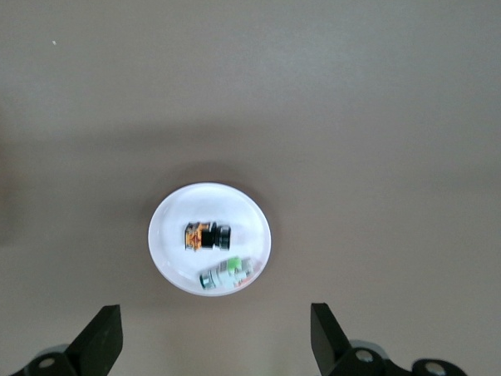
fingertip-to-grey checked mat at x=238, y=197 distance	No grey checked mat in this image.
